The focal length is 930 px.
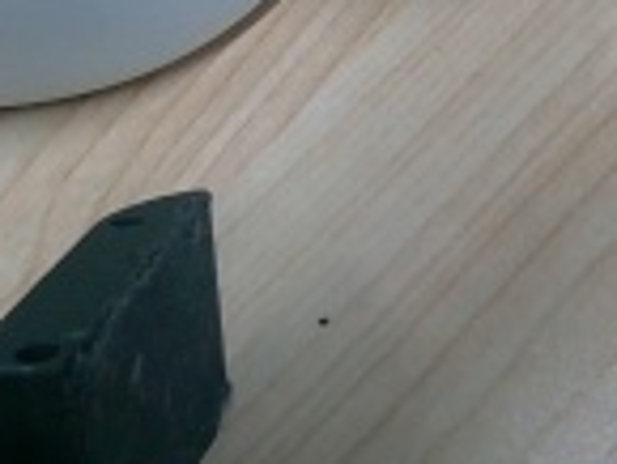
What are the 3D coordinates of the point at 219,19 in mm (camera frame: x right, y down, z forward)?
(-11, -27, 124)

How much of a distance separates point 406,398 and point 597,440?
22 mm

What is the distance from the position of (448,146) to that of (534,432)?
39mm

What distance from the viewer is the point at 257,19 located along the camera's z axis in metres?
0.133

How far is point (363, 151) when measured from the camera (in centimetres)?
12.0

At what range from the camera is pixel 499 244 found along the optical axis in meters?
0.112

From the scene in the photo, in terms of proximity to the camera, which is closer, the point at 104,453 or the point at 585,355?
the point at 104,453

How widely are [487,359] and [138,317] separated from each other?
4.5 cm

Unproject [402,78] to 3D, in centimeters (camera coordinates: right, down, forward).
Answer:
(1.3, -2.1, 12.5)

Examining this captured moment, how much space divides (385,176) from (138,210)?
36mm

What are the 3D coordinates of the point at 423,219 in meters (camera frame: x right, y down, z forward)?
(0.015, -0.002, 0.115)

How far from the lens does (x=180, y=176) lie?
122 mm

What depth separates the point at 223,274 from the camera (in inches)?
4.50

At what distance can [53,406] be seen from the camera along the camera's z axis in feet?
0.220

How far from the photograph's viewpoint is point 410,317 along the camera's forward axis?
10.9 centimetres

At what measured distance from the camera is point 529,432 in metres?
0.100

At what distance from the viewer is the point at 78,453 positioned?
68 mm

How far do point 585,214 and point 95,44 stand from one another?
0.063 meters
